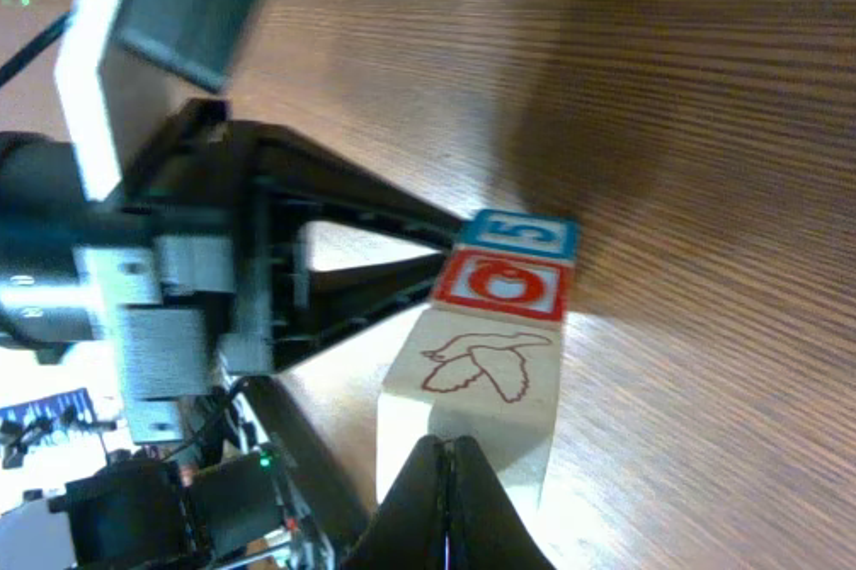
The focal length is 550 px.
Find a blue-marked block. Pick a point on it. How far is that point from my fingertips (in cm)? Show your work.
Where the fingertips would meet: pixel (444, 464), depth: about 9.5 cm
Blue-marked block: pixel (531, 235), depth: about 15.6 cm
Ahead = object depth - fingertip depth = 15.6 - 9.5 = 6.1 cm
Right of the fingertips: about 2.4 cm
Down from the fingertips: about -4.2 cm
Distance = sqrt(ahead^2 + right^2 + down^2) = sqrt(6.1^2 + 2.4^2 + (-4.2)^2) = 7.8 cm
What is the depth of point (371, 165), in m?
0.265
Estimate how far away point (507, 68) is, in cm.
17.7
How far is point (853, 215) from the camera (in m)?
0.107
